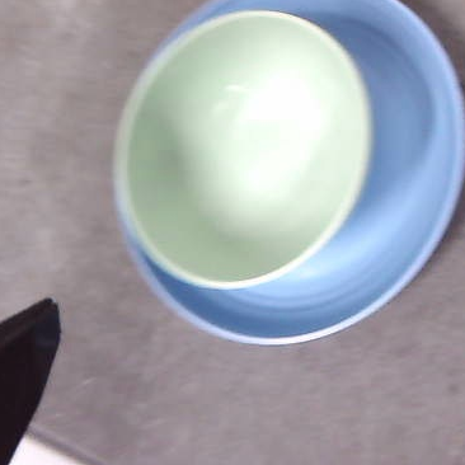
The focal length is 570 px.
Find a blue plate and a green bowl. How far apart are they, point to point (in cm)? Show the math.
Blue plate: at (393, 230), depth ~ 29.2 cm
Green bowl: at (243, 142), depth ~ 33.8 cm
Offset across the image ~ 9.2 cm
Depth offset = 33.8 - 29.2 = 4.6 cm
Total distance = sqrt(offset across the image**2 + depth offset**2) = sqrt(9.2**2 + 4.6**2) = 10.3 cm
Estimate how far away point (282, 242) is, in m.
0.297
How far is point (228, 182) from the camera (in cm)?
33.8
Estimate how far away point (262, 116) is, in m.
0.335
